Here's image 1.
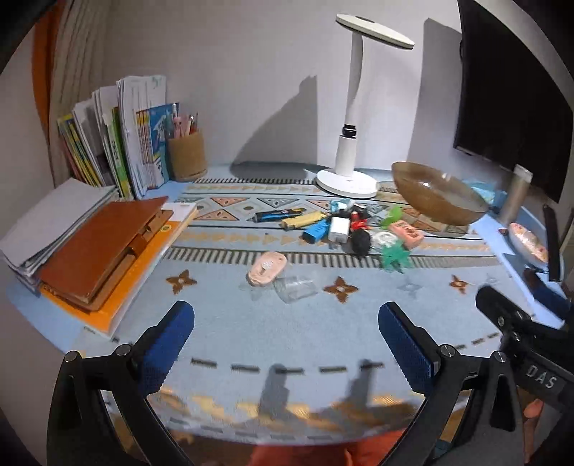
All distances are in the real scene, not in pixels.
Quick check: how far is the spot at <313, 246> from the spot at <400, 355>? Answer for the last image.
24.9 cm
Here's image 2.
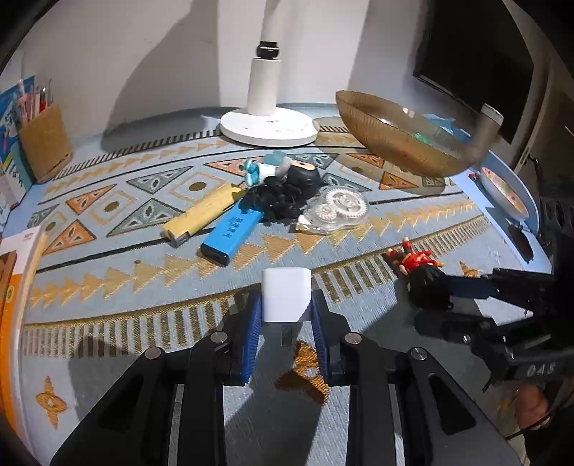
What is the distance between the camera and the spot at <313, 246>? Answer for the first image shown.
32.4 cm
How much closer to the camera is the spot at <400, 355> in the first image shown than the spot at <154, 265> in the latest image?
6.7 cm
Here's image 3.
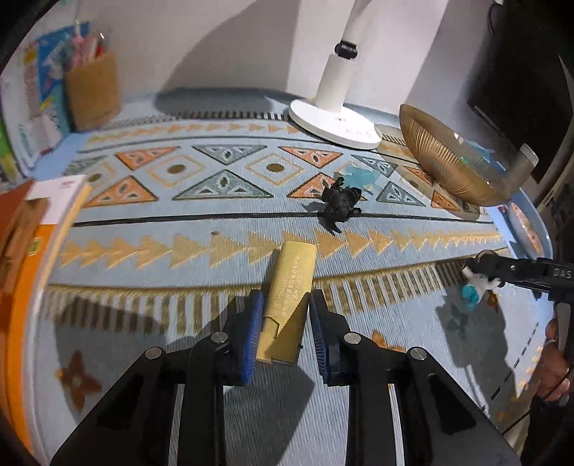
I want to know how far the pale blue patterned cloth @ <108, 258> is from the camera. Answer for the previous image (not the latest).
14.1 cm
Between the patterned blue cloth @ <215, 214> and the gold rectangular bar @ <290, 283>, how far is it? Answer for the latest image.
8.3 cm
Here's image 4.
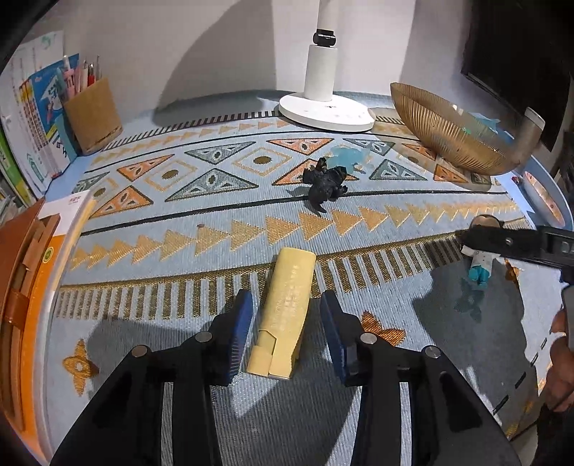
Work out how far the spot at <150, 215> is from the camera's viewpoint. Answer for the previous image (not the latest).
15.3 cm
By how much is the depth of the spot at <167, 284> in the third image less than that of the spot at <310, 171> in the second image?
6.1 cm
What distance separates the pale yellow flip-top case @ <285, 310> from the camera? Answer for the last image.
11.6 cm
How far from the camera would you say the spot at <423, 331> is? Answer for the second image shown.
13.3 cm
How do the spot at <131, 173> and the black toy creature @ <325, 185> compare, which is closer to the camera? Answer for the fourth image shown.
The black toy creature @ <325, 185>
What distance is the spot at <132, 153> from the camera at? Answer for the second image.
24.8 cm
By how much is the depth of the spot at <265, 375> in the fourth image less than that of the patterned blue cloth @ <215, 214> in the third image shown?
6.7 cm
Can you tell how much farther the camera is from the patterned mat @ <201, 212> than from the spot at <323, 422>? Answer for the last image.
8.6 cm
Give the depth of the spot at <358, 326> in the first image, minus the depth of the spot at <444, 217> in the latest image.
3.3 cm
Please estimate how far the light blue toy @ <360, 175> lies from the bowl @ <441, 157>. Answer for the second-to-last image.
13.2 cm
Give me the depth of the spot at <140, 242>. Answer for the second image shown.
15.7 cm
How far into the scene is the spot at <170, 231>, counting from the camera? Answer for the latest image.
15.8 cm
